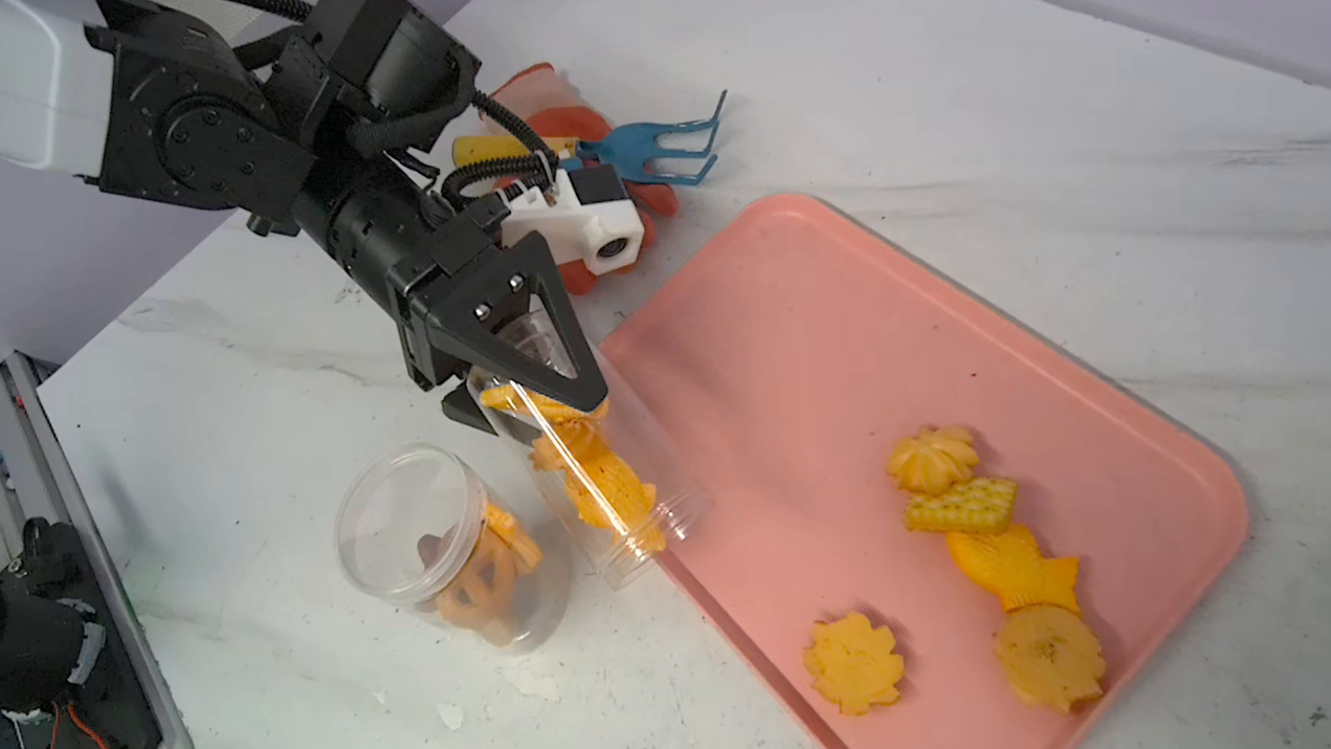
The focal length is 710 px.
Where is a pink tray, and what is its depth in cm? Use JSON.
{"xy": [804, 344], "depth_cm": 41.8}
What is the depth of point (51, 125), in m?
0.26
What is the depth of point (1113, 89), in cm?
44.2
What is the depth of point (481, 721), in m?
0.38
